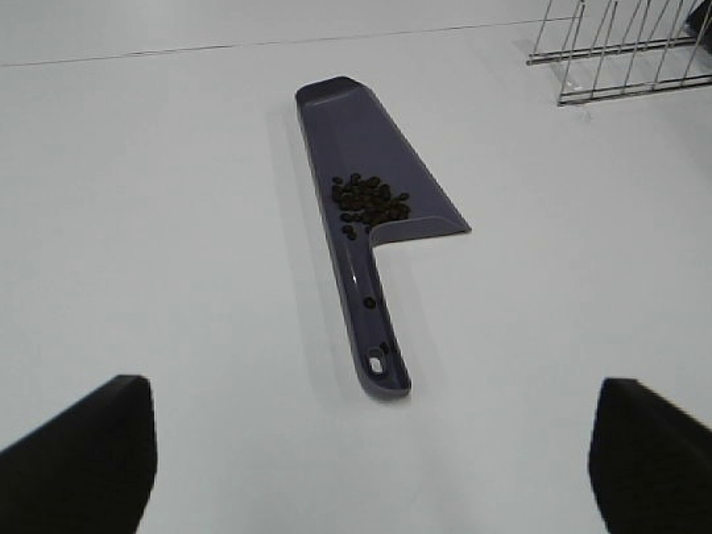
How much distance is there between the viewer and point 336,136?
0.579 m

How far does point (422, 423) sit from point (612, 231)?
23.5 cm

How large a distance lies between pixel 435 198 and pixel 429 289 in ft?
0.309

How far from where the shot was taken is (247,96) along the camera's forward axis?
0.614m

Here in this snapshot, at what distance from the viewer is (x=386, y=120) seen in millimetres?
595

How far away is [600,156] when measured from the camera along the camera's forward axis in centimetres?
57.6

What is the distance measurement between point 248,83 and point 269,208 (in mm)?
174

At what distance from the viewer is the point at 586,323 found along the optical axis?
0.455m

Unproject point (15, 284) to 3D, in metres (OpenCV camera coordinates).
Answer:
(-0.235, 0.012, 0.462)

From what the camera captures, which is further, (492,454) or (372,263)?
(372,263)

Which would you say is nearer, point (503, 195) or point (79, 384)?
point (79, 384)

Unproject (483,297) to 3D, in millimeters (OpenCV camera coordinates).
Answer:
(92, 22, 468)

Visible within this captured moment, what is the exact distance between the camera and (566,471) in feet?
1.260

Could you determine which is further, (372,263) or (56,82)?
(56,82)

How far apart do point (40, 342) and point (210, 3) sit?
44.8 cm

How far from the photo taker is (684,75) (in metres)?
0.665

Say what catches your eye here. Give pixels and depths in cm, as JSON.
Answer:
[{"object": "dustpan", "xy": [383, 187], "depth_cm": 53.5}]

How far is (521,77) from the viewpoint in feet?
2.142
